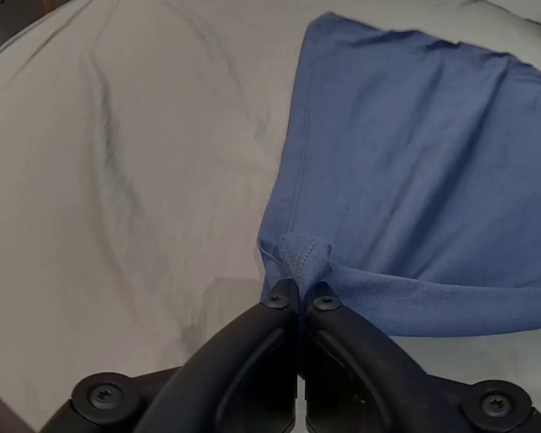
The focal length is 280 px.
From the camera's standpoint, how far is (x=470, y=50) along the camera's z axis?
32.5 cm

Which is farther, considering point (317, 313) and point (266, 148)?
point (266, 148)

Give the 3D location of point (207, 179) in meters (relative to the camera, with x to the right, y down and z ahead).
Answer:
(-0.050, -0.029, 0.221)

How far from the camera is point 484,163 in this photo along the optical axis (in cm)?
21.6

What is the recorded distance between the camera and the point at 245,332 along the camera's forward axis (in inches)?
3.13

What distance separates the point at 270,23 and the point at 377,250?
0.399 metres

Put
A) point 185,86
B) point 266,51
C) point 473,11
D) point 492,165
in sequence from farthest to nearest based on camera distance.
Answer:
point 473,11 → point 266,51 → point 185,86 → point 492,165

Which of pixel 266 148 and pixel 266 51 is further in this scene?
pixel 266 51

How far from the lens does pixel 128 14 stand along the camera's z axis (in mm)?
422

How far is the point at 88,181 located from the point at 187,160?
0.093 metres

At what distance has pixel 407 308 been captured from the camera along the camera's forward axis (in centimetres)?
14.7

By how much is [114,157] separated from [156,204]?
0.241ft

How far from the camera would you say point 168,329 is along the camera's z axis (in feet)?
0.541

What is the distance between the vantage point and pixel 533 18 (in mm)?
703

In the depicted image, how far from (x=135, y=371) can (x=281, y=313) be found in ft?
0.411

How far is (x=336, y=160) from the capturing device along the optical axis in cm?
22.1

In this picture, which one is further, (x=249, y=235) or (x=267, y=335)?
(x=249, y=235)

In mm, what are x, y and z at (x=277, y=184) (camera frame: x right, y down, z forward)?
(5, -25, 214)

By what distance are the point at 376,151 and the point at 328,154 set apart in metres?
0.042

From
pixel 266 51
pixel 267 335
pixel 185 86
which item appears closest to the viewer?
pixel 267 335

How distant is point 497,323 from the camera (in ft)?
0.456

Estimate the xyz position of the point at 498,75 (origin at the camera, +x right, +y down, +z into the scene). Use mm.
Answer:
(340, -197, 287)

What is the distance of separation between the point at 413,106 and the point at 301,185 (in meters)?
0.155
